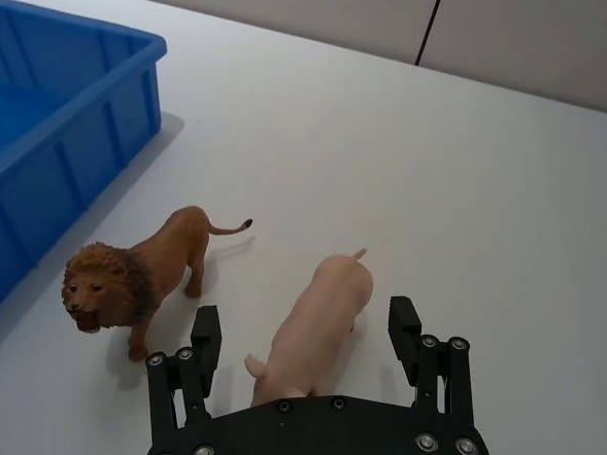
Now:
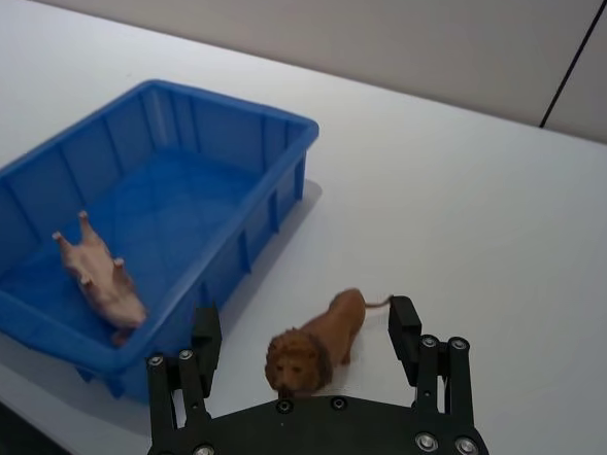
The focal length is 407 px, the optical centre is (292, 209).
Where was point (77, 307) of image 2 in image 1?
out of view
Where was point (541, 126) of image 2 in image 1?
[416, 63]
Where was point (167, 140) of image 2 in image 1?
out of view
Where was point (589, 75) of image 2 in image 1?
[454, 10]
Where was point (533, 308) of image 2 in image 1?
[400, 226]
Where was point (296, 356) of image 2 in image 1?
[94, 272]
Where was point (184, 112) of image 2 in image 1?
[5, 33]
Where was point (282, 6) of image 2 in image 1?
out of view
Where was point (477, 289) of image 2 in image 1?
[346, 212]
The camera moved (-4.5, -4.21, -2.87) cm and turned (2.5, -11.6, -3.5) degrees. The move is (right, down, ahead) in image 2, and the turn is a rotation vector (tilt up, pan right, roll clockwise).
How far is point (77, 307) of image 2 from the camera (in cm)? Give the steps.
In image 1: out of view, so can't triangulate
Depth ≈ 28.3 cm
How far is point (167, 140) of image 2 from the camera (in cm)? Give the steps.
In image 1: out of view, so can't triangulate
Depth ≈ 41.8 cm
